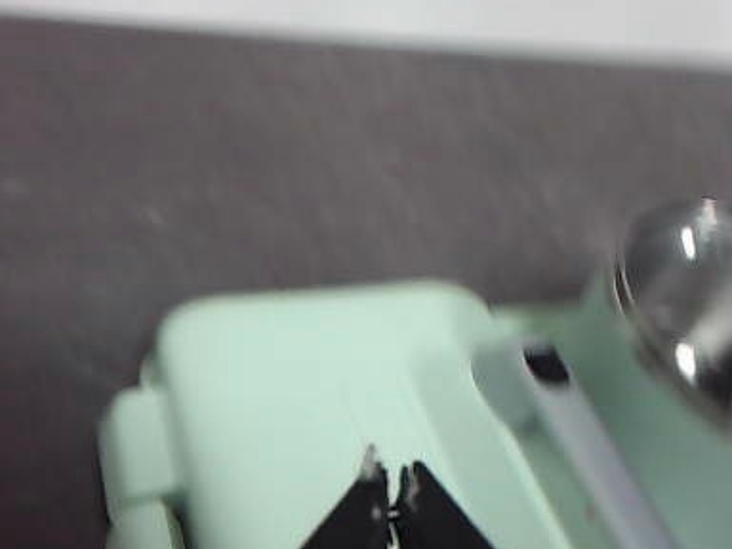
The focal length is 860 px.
> Would you say the flat griddle cover at x=304, y=416 or the point at x=101, y=349 is farther from the camera?
1) the flat griddle cover at x=304, y=416
2) the point at x=101, y=349
2
> Camera distance of the point at x=464, y=199?
1) 45.2 inches
2) 25.0 inches
3) 81.6 inches
2
> what is distance of the point at x=647, y=427 to the camera
1) 7.1 inches
2) 3.5 inches
3) 1.7 inches
4) 14.3 inches
4
> whats closer to the camera the point at x=344, y=538 or the point at x=69, y=283
1) the point at x=69, y=283
2) the point at x=344, y=538
2
> Depth estimate for the point at x=225, y=319, please.
1) 14.9 inches
2) 69.7 inches
3) 32.2 inches
1
